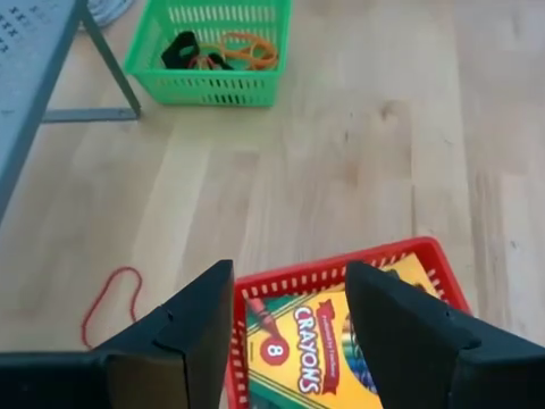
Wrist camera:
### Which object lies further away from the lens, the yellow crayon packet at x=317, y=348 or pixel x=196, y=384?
the yellow crayon packet at x=317, y=348

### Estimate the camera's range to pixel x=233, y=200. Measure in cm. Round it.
about 33 cm

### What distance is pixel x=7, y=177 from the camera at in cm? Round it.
about 20 cm

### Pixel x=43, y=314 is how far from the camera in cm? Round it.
about 29 cm

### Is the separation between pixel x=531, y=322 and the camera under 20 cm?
no

